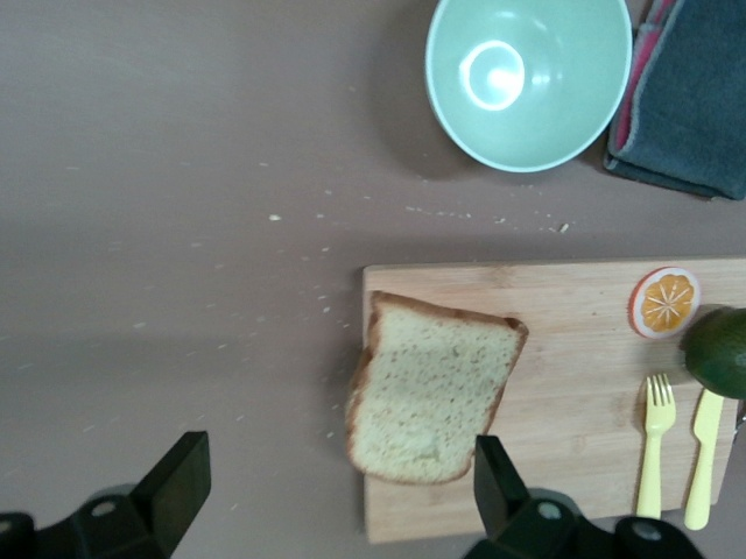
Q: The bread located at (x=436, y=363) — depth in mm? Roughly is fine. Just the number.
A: 316
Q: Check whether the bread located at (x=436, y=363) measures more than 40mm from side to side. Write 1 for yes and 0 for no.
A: 1
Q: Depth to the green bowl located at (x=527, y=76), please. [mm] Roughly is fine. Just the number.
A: 288
